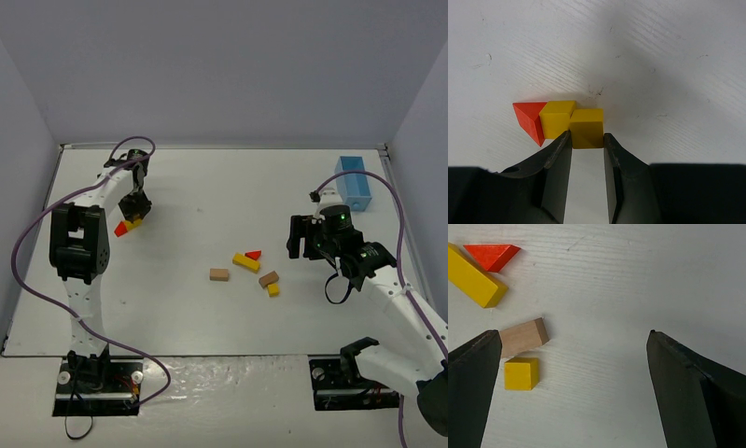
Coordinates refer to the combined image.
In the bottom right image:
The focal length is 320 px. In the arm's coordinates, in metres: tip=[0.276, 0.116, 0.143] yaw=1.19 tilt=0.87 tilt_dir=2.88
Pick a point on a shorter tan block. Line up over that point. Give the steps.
Shorter tan block: at (523, 337)
Spot straight below the gripper: (597, 317)
Error right in the picture ≈ -0.063 m
Error up in the picture ≈ -0.017 m
Picture right, in the arm's axes = (cos(yaw), sin(yaw)) = (cos(1.19), sin(1.19)) = (0.372, 0.928)
Picture up, in the arm's axes = (-sin(yaw), cos(yaw)) = (-0.928, 0.372)
Move = error right × picture right + error up × picture up = -0.063 × (0.372, 0.928) + (-0.017) × (-0.928, 0.372) = (-0.008, -0.065) m
Goal = tip + move = (0.276, 0.116) + (-0.008, -0.065) = (0.268, 0.051) m
Distance to move = √((-0.008)² + (-0.065)²) = 0.065 m
Lined up to begin with (within 0.02 m)? 0.065 ≥ 0.02, so no
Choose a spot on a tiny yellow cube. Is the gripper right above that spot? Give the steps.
Tiny yellow cube: at (520, 373)
Spot straight below the gripper: (597, 317)
Error right in the picture ≈ -0.066 m
Error up in the picture ≈ -0.049 m
Picture right, in the arm's axes = (cos(yaw), sin(yaw)) = (cos(1.19), sin(1.19)) = (0.372, 0.928)
Picture up, in the arm's axes = (-sin(yaw), cos(yaw)) = (-0.928, 0.372)
Move = error right × picture right + error up × picture up = -0.066 × (0.372, 0.928) + (-0.049) × (-0.928, 0.372) = (0.021, -0.079) m
Goal = tip + move = (0.276, 0.116) + (0.021, -0.079) = (0.297, 0.037) m
Distance to move = √(0.021² + (-0.079)²) = 0.082 m
Lined up (within 0.02 m)? 0.082 ≥ 0.02, so no
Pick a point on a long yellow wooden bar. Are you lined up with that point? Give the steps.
Long yellow wooden bar: at (467, 273)
Spot straight below the gripper: (597, 317)
Error right in the picture ≈ -0.116 m
Error up in the picture ≈ 0.041 m
Picture right, in the arm's axes = (cos(yaw), sin(yaw)) = (cos(1.19), sin(1.19)) = (0.372, 0.928)
Picture up, in the arm's axes = (-sin(yaw), cos(yaw)) = (-0.928, 0.372)
Move = error right × picture right + error up × picture up = -0.116 × (0.372, 0.928) + 0.041 × (-0.928, 0.372) = (-0.081, -0.092) m
Goal = tip + move = (0.276, 0.116) + (-0.081, -0.092) = (0.195, 0.024) m
Distance to move = √((-0.081)² + (-0.092)²) = 0.123 m
Lined up (within 0.02 m)? 0.123 ≥ 0.02, so no
